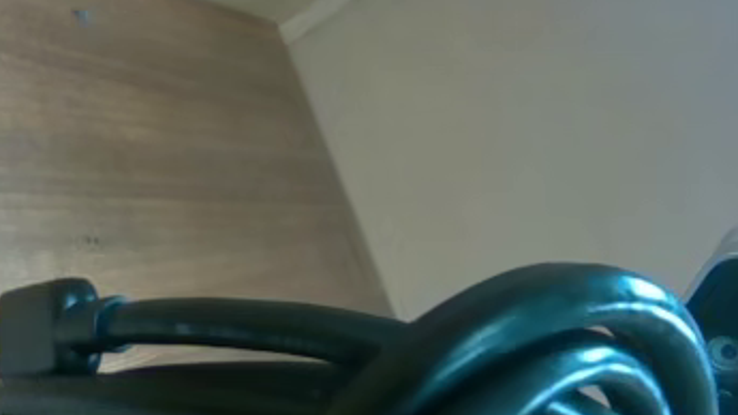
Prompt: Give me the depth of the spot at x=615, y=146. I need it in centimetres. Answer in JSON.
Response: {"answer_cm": 77.5}

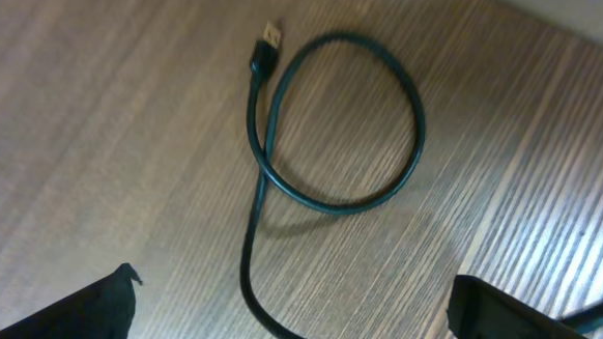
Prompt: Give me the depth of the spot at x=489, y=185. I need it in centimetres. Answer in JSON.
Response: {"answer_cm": 20.3}

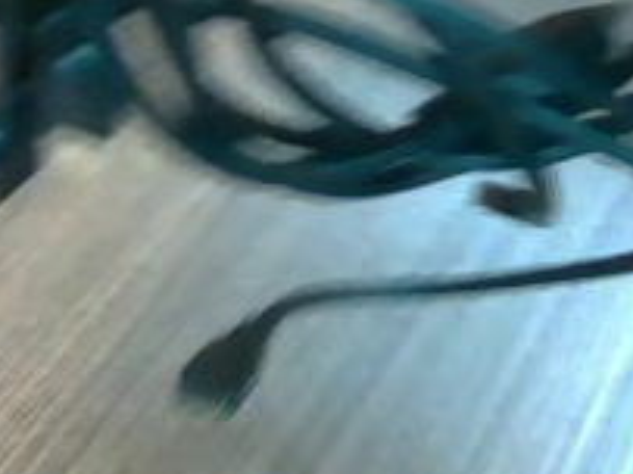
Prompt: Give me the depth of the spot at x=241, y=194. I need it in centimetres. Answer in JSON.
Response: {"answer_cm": 37.4}

